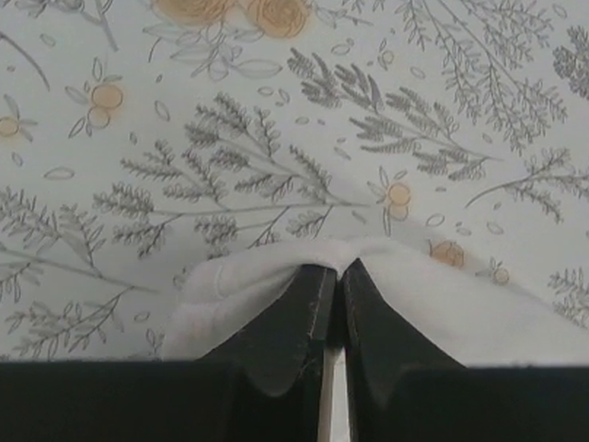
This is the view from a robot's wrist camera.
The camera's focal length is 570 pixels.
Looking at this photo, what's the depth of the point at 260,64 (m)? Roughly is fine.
0.27 m

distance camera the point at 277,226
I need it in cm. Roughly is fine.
26 cm

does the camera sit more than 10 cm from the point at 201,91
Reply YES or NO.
YES

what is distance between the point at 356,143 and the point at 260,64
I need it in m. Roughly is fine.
0.06 m

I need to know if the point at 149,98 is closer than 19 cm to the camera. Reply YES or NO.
NO

